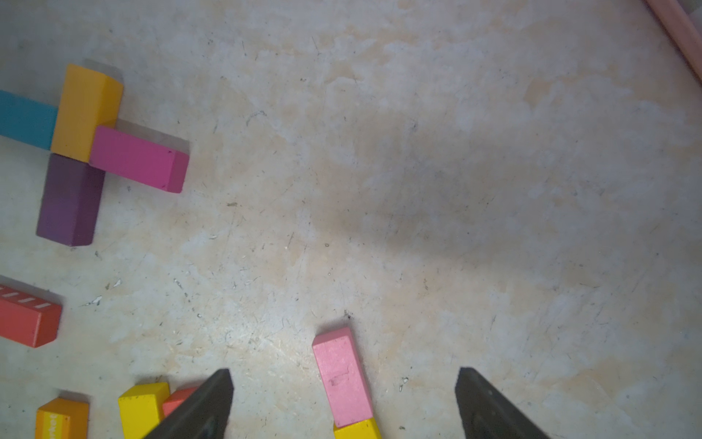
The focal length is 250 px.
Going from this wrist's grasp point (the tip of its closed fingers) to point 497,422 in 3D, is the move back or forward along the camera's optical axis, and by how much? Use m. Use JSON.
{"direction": "back", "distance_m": 0.027}

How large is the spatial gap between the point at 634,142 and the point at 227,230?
0.297 meters

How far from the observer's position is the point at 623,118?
172mm

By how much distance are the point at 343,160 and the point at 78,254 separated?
215 millimetres

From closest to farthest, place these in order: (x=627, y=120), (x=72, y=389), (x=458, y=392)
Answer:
(x=458, y=392) → (x=627, y=120) → (x=72, y=389)

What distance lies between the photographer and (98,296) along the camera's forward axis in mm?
191

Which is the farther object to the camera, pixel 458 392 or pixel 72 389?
pixel 72 389

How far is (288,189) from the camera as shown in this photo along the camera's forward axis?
7.16 inches

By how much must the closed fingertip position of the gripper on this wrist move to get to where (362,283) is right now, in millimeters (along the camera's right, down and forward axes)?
(11, -13, 89)

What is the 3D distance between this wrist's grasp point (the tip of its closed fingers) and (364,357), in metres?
0.101

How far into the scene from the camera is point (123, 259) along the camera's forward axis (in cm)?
18.9

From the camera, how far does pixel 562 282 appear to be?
18.0cm

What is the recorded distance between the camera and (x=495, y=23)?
0.171 m

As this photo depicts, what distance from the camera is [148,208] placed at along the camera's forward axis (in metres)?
0.186

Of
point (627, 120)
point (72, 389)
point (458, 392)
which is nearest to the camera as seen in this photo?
point (458, 392)

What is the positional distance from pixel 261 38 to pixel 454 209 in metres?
0.181

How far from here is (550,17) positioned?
17.0 cm

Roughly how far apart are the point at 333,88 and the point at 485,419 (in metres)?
0.187

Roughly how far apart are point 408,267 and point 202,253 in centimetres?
15.6

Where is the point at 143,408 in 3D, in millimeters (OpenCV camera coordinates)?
(-150, 123, 181)

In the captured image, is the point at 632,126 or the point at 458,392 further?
the point at 632,126

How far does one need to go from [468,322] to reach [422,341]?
36 millimetres

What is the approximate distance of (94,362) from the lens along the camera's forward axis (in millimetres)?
195

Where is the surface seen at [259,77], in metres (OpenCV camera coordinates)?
(-0.064, -0.102, 0.178)

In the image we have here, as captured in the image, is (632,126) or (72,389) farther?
(72,389)

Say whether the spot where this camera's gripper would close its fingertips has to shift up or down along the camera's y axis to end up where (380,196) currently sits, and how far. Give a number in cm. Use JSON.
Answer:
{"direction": "up", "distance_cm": 7.3}

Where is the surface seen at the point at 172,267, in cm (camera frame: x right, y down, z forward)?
(-13.4, 2.7, 18.8)
